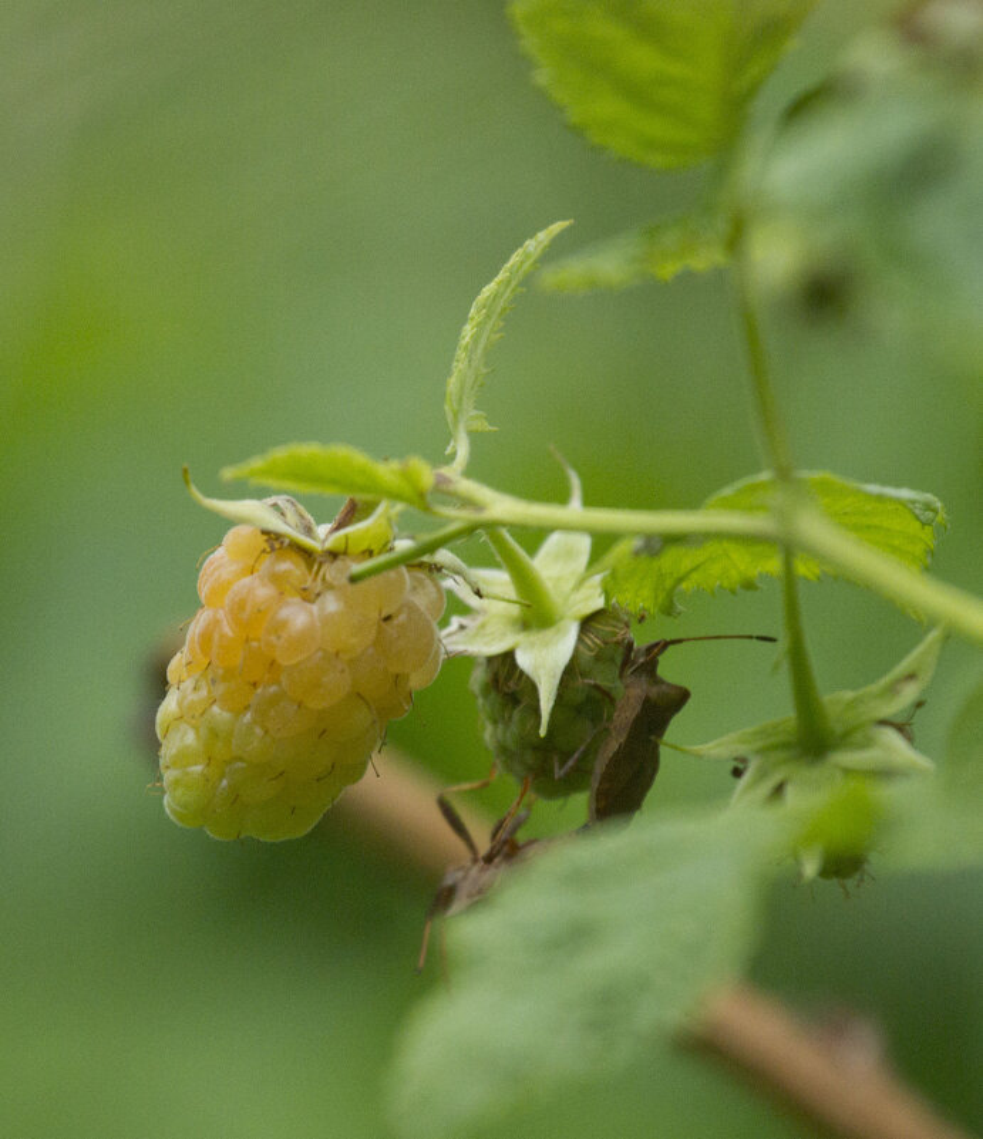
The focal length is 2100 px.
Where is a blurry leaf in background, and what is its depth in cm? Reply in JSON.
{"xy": [583, 966], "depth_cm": 10.1}
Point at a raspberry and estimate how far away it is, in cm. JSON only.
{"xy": [288, 683], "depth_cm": 14.6}
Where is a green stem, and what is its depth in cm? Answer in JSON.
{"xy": [602, 516], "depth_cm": 11.4}
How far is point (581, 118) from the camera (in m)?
0.12
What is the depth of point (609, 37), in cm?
12.1
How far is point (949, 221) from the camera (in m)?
0.11
